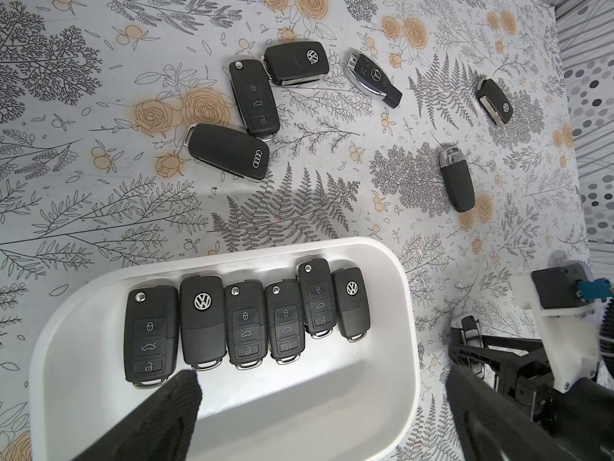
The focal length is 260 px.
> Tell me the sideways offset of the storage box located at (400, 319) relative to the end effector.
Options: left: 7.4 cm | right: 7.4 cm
right: 7.4 cm
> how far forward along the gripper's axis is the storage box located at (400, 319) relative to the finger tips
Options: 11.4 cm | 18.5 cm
11.4 cm
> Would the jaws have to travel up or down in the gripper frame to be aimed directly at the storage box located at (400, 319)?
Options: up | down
down
